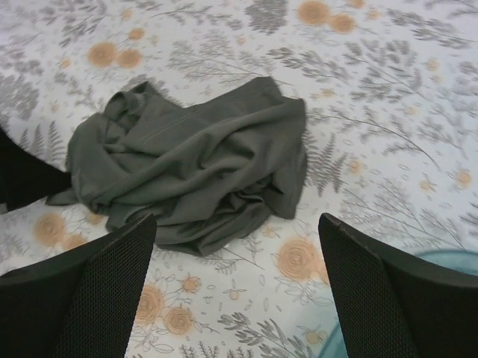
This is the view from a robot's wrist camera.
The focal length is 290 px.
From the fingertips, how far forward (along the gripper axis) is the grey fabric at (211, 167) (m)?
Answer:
Approximately 0.09 m
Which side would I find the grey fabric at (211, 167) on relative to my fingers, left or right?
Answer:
Left
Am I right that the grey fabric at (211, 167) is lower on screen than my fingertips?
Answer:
No
